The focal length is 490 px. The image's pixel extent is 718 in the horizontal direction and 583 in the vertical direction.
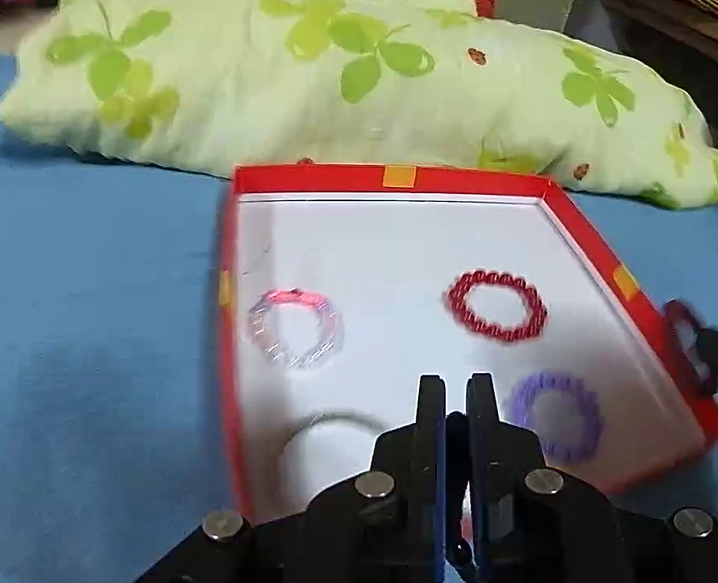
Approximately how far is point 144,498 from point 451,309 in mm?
204

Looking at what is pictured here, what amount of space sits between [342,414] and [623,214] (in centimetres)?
36.8

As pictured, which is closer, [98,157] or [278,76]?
[278,76]

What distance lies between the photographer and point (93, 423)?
210 mm

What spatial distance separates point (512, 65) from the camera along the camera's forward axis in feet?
1.22

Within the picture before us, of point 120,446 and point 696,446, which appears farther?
point 696,446

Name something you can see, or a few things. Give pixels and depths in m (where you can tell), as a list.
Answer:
- purple bracelet (556,414)
- red bead bracelet (498,308)
- clear pink bracelet (294,327)
- green flowered pillow (330,69): 0.343 m
- grey bangle (330,429)

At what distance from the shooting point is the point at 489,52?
0.37m

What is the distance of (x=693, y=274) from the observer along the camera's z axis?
1.244ft

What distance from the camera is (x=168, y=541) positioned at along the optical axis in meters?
0.18

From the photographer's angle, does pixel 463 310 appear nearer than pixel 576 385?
No

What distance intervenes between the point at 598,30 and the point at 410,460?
1.17 metres

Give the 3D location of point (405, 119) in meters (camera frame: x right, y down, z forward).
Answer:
(0.035, -0.137, 0.369)

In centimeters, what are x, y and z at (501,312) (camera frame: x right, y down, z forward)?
(8.9, 1.3, 29.7)

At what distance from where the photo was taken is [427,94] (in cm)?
35.9

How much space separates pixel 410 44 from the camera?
352 mm

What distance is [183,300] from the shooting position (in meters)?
0.28

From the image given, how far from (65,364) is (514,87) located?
38.8 cm
